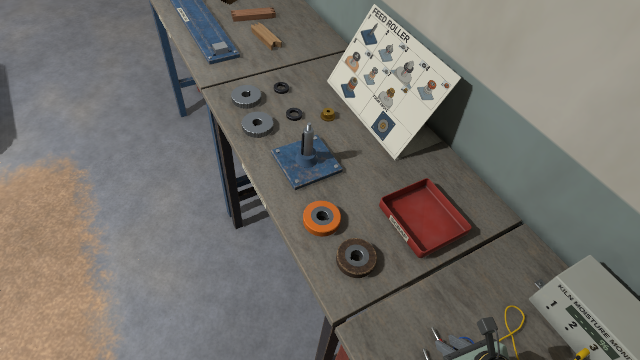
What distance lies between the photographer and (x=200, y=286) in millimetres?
1798

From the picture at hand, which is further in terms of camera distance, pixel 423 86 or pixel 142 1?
pixel 142 1

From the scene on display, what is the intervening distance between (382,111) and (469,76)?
27.2 centimetres

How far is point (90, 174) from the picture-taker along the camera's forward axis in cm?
214.4

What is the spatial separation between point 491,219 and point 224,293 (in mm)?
1207

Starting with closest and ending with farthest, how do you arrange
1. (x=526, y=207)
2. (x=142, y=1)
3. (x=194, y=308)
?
(x=526, y=207) < (x=194, y=308) < (x=142, y=1)

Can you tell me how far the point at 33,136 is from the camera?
2283 millimetres

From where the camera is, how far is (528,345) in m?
0.891

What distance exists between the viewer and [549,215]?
1030mm

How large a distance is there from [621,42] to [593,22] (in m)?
0.067

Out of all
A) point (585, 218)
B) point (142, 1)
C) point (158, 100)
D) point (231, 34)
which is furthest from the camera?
point (142, 1)

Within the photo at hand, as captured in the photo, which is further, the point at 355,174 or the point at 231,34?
the point at 231,34

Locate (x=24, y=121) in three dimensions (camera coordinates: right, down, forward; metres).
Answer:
(-1.758, -0.348, 2.351)

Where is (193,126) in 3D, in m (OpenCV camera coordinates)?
(-0.777, -0.329, 2.428)

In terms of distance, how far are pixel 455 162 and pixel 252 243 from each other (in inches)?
43.71

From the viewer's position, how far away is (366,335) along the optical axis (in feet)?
2.881

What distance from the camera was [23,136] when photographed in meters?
2.278

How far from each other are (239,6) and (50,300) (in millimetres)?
1514

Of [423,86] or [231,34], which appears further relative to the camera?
[231,34]

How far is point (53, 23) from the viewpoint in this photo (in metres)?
3.000

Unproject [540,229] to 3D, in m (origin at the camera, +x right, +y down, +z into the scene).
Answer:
(0.597, 0.134, 1.071)

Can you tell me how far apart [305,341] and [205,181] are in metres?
1.012

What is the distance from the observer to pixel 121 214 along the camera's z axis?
200.3 cm
